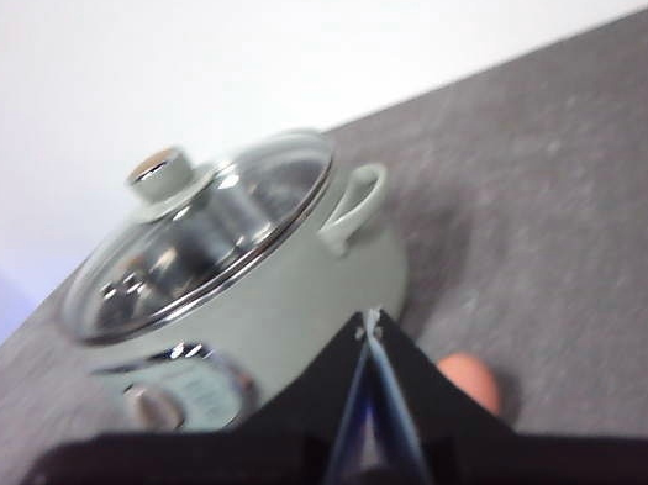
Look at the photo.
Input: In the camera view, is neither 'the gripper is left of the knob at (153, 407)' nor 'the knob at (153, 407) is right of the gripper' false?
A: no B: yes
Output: A
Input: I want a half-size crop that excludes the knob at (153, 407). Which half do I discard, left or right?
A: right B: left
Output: B
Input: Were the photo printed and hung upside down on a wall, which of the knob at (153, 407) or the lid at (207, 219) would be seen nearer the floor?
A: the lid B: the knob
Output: A
